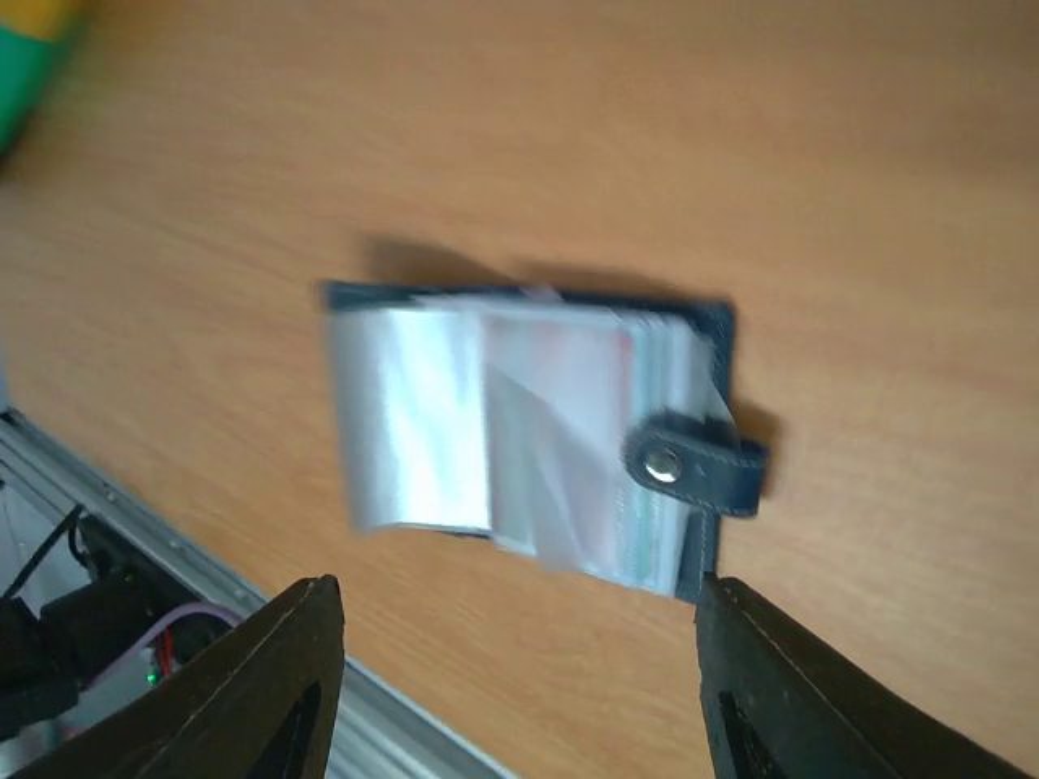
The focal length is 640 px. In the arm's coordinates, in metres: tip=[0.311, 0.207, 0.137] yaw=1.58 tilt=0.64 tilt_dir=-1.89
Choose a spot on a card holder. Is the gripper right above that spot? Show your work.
Card holder: at (690, 461)
Where the gripper would land: (754, 411)
Offset right in the image ≈ -0.014 m
Offset up in the image ≈ -0.014 m
Image right, in the arm's axes = (cos(yaw), sin(yaw)) = (cos(1.58), sin(1.58)) = (-0.009, 1.000)
Image up, in the arm's axes = (-sin(yaw), cos(yaw)) = (-1.000, -0.009)
Move = offset right · image right + offset up · image up = -0.014 · (-0.009, 1.000) + (-0.014) · (-1.000, -0.009) = (0.014, -0.014) m
Target = tip + move = (0.311, 0.207) + (0.014, -0.014) = (0.325, 0.193) m
Length of the move = √(0.014² + (-0.014)²) = 0.01980 m
Lined up (within 0.02 m)? 0.01980 < 0.02, so yes
